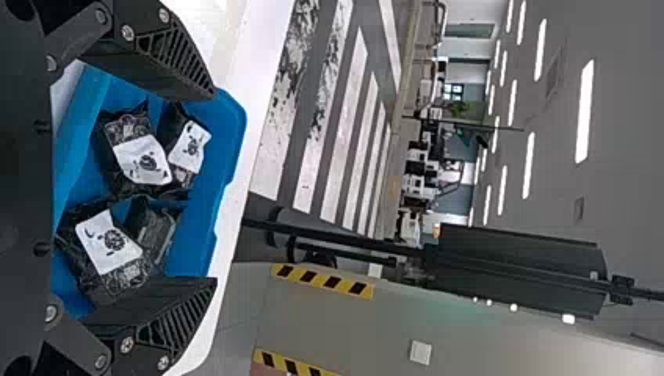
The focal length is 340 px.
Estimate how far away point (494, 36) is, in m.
8.367
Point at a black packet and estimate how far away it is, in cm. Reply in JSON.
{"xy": [127, 148], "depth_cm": 38.2}
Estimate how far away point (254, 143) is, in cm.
73.0
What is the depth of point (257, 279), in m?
2.384
